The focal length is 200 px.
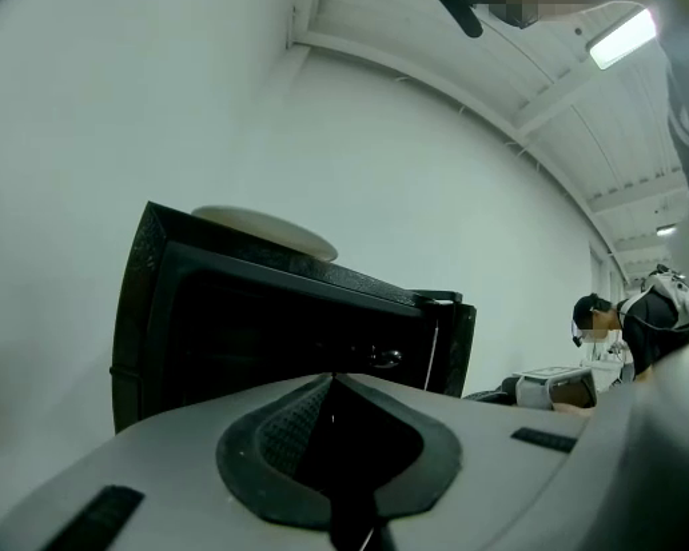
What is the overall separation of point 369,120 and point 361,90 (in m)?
0.288

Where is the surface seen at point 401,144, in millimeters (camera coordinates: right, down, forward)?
(359, -810, 1103)

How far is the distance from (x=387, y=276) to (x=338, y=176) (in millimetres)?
587

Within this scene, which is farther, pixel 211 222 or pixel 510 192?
pixel 510 192

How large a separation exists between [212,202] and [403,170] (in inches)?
41.09

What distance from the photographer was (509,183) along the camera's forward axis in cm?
136.4

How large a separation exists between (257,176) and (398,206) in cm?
76.2

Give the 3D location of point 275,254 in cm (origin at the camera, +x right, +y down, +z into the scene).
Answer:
(-5.4, -1.7, 15.2)

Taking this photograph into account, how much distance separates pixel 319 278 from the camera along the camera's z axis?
0.176m

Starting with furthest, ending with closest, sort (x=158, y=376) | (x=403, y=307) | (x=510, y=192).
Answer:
1. (x=510, y=192)
2. (x=403, y=307)
3. (x=158, y=376)

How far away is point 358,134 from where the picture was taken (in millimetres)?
1035

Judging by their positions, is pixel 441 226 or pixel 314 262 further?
pixel 441 226

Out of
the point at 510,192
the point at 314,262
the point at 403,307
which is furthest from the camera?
the point at 510,192

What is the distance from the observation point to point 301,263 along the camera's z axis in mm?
165

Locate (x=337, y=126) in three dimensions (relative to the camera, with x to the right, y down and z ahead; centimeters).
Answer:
(-3.3, -86.6, 100.5)

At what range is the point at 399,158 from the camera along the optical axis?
109.4 centimetres

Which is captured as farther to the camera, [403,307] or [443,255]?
[443,255]

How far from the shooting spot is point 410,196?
109.6 centimetres

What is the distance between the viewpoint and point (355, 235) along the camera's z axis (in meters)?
1.003

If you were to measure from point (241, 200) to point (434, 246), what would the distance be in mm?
1068

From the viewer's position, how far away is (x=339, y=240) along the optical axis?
981mm

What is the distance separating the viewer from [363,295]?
0.686 ft

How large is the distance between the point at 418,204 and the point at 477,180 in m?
0.626
